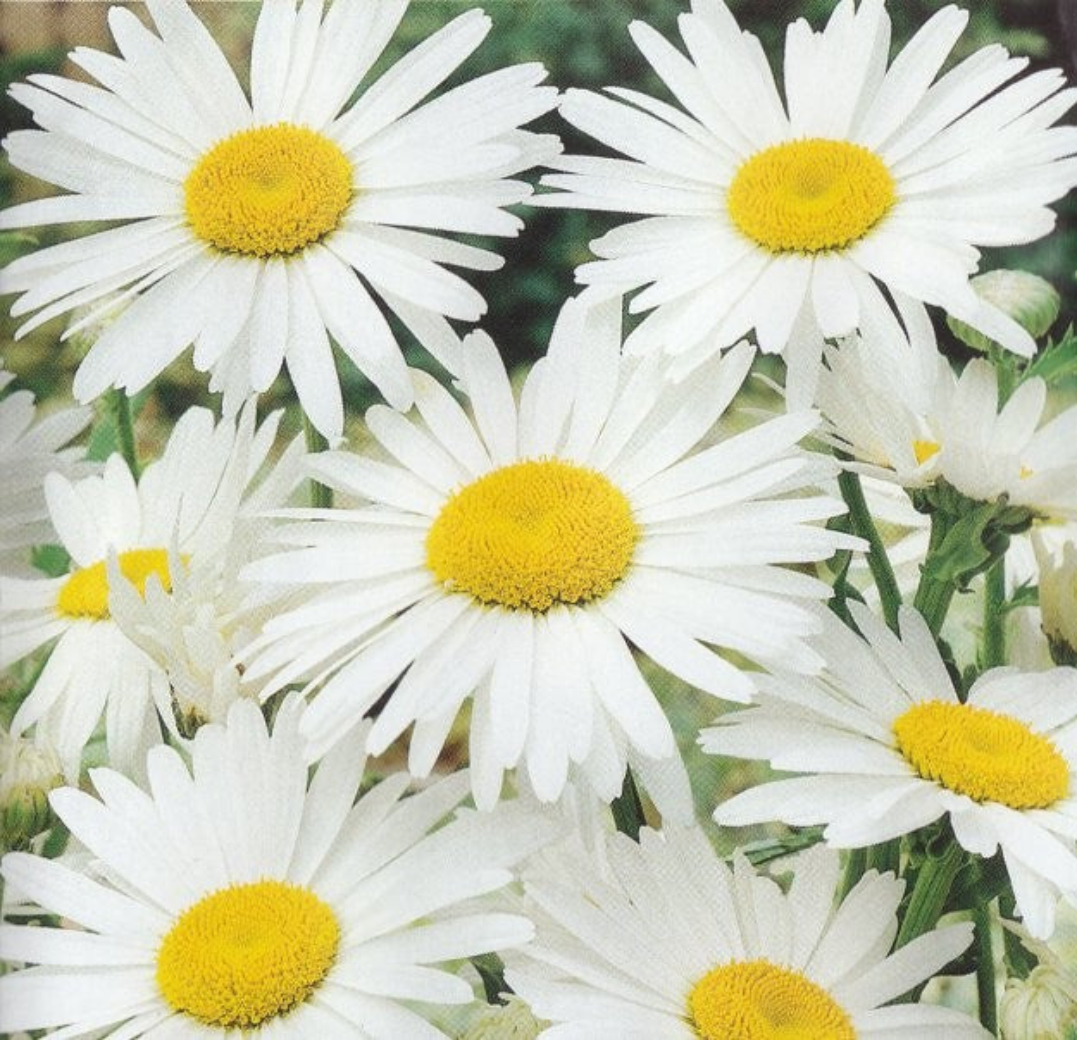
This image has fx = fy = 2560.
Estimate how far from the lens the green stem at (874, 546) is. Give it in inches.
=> The camera is 14.0 inches from the green stem at (874, 546).
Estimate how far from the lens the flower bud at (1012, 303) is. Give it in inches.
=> The camera is 13.9 inches from the flower bud at (1012, 303).
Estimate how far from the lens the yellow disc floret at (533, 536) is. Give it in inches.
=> The camera is 13.1 inches from the yellow disc floret at (533, 536).
